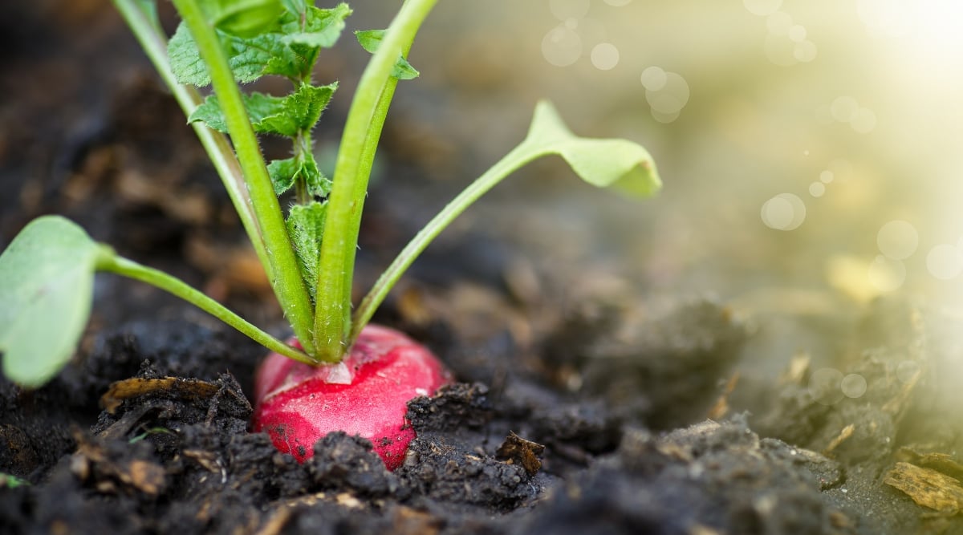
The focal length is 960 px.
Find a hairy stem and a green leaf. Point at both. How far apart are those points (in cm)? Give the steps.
Hairy stem: pixel (437, 226), depth ≈ 12.7 cm
Green leaf: pixel (273, 110), depth ≈ 12.3 cm
Gap in the image plane ≈ 2.6 cm
Depth gap = 12.7 − 12.3 = 0.4 cm
Distance = √(gap in the image plane² + depth gap²) = √(2.6² + 0.4²) = 2.6 cm
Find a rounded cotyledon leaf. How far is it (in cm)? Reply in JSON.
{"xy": [594, 155], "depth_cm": 12.2}
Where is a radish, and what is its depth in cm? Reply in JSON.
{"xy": [347, 395], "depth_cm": 12.3}
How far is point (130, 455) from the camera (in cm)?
10.7
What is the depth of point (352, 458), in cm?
11.2
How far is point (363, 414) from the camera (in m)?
0.12
